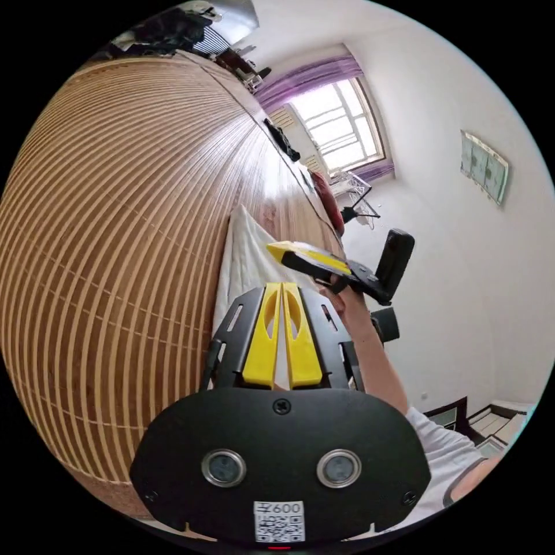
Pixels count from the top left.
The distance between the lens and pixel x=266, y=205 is 510 mm.
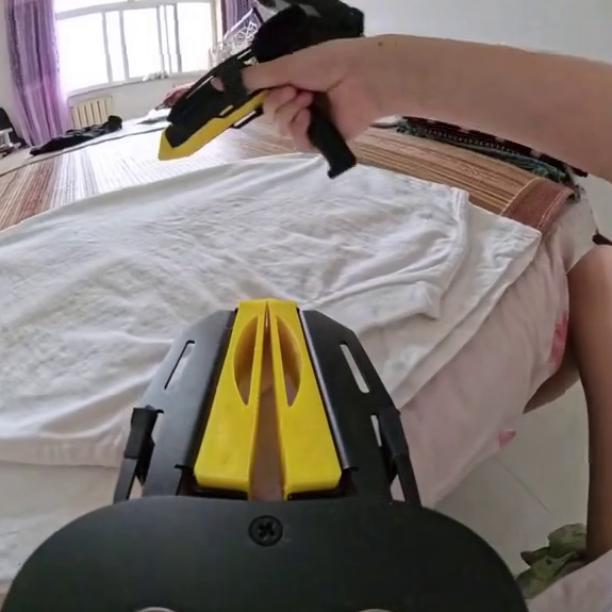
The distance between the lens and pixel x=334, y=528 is 49 mm.
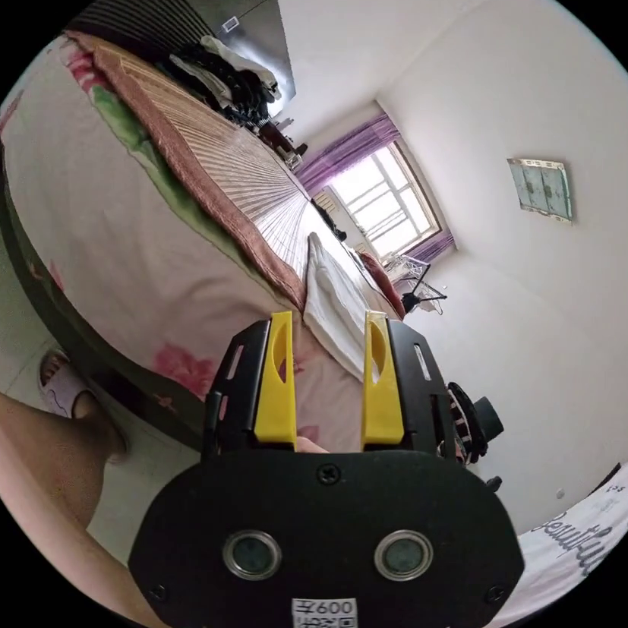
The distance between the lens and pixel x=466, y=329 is 3481 mm.
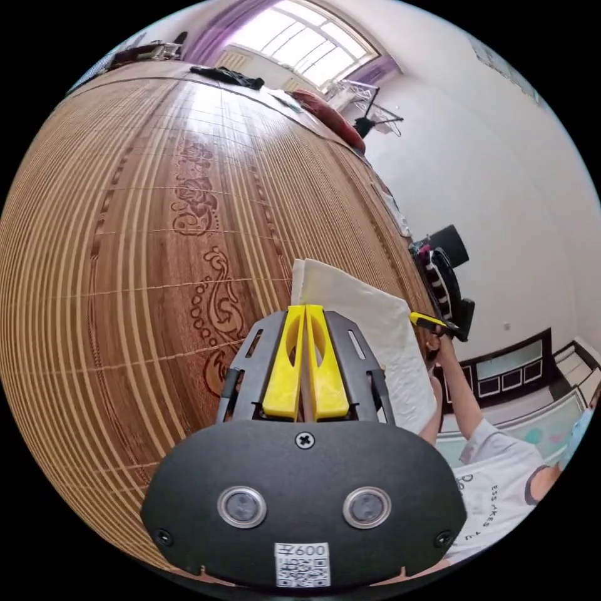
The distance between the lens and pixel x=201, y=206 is 202 mm.
